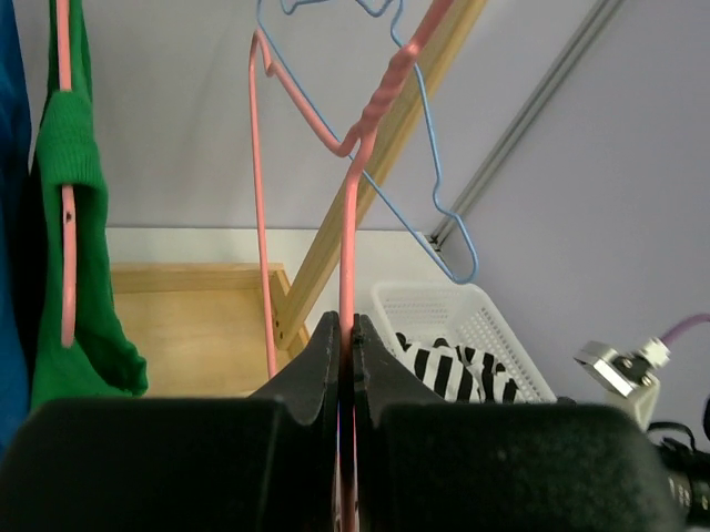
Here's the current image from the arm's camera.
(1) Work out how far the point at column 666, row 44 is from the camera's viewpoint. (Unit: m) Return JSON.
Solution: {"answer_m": 0.71}
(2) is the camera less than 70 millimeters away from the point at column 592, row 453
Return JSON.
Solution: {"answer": true}
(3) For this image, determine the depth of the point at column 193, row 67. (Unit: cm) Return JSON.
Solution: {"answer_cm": 56}
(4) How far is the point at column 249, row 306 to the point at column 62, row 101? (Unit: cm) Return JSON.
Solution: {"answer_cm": 52}
